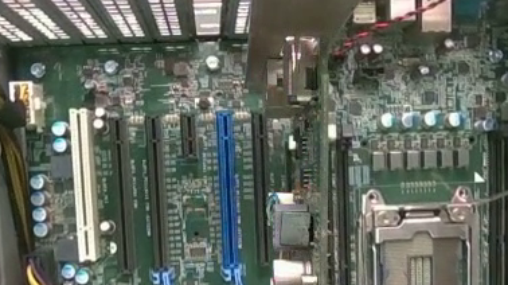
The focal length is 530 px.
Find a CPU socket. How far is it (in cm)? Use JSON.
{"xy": [419, 266], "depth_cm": 31.9}
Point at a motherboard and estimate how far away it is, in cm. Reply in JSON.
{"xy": [170, 182], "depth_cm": 30.9}
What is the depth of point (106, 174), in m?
0.305
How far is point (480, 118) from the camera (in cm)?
31.5
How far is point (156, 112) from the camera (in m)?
0.305
